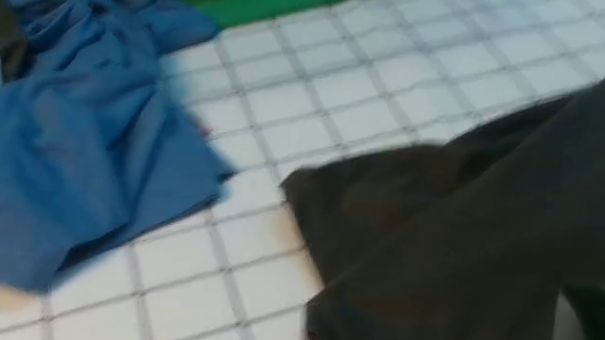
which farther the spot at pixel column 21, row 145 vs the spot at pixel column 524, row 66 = The spot at pixel column 524, row 66.
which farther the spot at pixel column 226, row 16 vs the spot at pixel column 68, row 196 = The spot at pixel column 226, row 16.
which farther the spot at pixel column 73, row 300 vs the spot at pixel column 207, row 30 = The spot at pixel column 207, row 30.
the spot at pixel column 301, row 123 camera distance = 0.576 meters.
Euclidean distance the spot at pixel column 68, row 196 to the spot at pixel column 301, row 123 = 0.163 meters.
